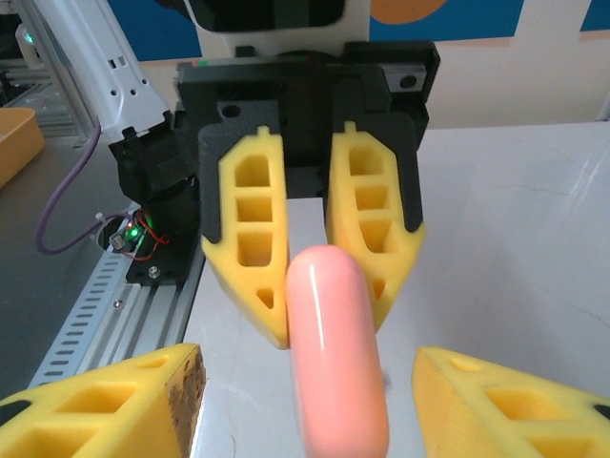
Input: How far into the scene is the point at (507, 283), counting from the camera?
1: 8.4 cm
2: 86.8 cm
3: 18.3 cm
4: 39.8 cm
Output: 4
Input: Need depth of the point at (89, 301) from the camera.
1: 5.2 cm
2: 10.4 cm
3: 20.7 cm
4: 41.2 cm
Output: 4
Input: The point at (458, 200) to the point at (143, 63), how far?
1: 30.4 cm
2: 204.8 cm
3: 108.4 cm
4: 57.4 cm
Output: 4
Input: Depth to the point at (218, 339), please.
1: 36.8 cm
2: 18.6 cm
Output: 1
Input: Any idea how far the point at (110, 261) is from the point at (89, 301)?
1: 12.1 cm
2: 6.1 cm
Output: 2
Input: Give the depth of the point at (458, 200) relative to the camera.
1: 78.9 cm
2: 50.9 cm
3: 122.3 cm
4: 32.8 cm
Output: 2
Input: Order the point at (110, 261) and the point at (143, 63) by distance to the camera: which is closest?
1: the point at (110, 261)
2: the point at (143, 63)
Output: 1
